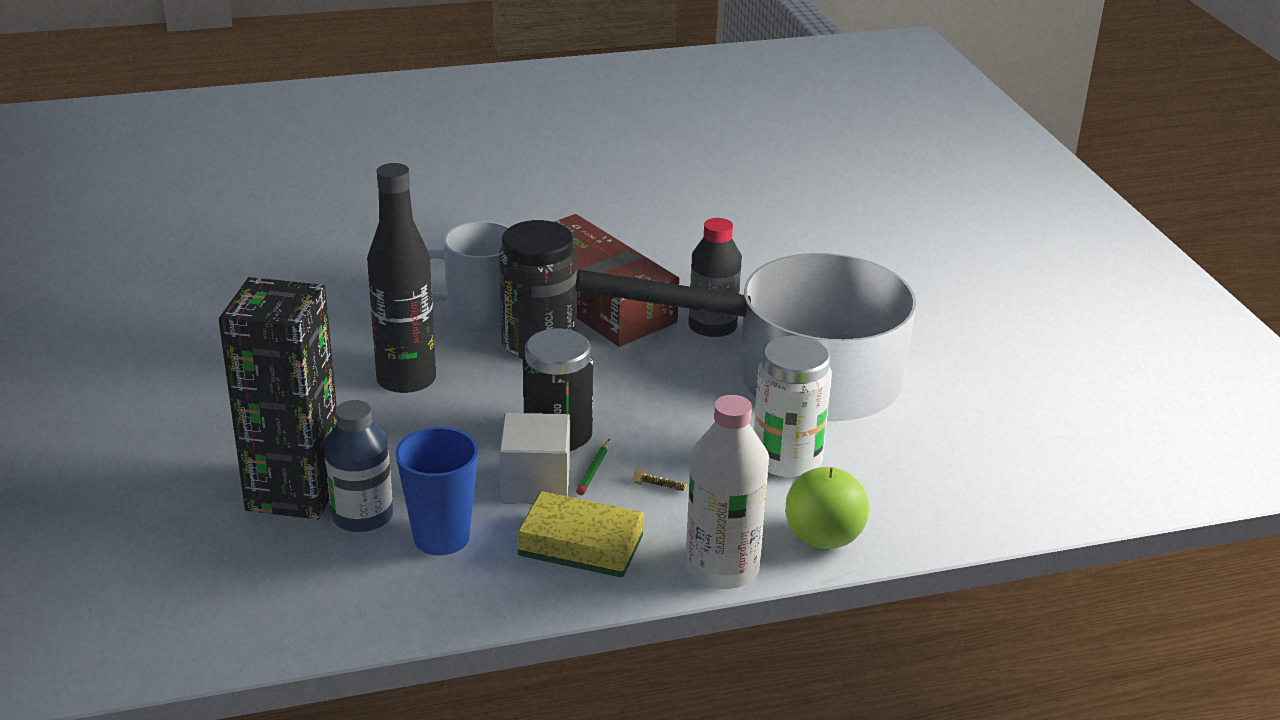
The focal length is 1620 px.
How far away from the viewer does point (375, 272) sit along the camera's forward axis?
1.54 m

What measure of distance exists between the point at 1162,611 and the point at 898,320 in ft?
4.01

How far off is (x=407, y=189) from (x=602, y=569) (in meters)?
0.41

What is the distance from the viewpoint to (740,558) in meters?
1.36

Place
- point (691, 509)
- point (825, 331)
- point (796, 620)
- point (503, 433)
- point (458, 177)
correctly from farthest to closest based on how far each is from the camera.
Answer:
point (796, 620), point (458, 177), point (825, 331), point (503, 433), point (691, 509)

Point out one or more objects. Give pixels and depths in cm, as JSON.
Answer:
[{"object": "box", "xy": [280, 393], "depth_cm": 137.0}, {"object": "pencil", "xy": [592, 469], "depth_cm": 150.0}]

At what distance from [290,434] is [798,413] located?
449mm

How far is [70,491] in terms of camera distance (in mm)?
1467

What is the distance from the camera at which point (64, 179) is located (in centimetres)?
197.9

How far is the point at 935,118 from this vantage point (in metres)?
2.19

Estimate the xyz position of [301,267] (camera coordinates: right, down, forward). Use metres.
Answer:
(-0.379, -0.104, 1.814)

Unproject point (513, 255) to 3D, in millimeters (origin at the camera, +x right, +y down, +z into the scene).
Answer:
(-125, -103, 1603)

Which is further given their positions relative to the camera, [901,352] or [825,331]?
[825,331]

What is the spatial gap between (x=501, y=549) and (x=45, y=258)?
734 mm

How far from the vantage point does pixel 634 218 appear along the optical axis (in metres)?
1.93

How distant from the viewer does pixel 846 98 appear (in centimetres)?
223.9

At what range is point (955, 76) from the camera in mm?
2313

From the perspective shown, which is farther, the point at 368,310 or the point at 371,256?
the point at 368,310
